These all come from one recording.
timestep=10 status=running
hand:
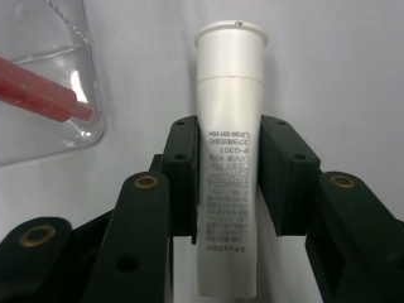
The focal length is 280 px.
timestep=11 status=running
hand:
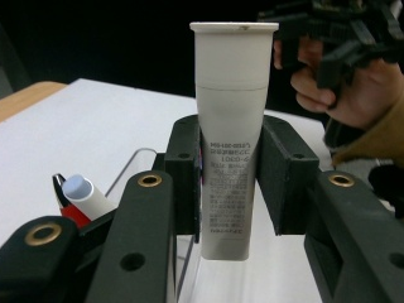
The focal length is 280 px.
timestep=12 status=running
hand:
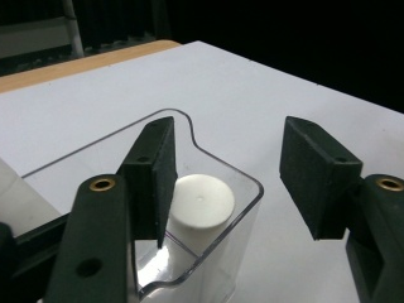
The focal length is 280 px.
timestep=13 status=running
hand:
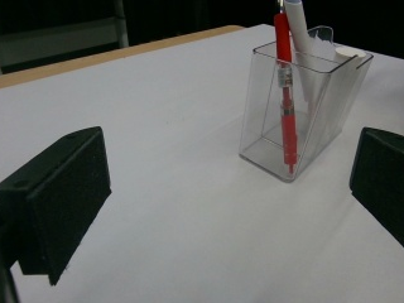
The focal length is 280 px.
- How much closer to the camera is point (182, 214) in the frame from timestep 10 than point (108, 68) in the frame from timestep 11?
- 98.7 cm
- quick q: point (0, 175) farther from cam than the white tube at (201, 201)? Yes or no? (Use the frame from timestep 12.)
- No
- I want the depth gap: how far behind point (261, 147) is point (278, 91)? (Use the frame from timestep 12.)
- Approximately 10.2 cm
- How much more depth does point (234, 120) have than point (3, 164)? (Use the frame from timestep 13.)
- Approximately 6.9 cm
